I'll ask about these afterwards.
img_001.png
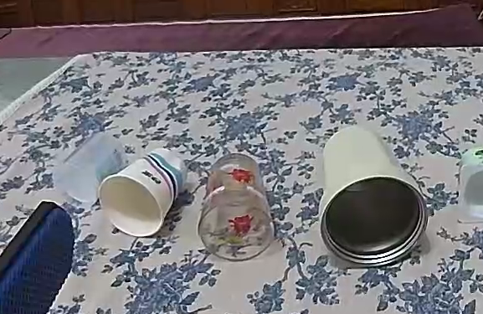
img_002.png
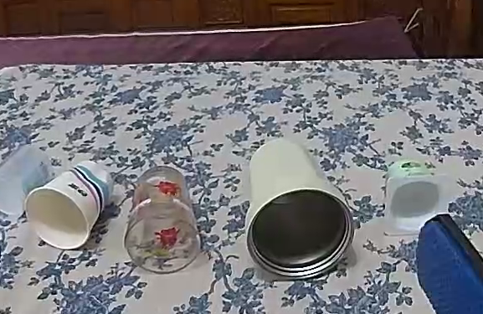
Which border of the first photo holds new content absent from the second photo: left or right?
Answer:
Left
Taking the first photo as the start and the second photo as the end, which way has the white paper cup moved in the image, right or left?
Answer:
Left
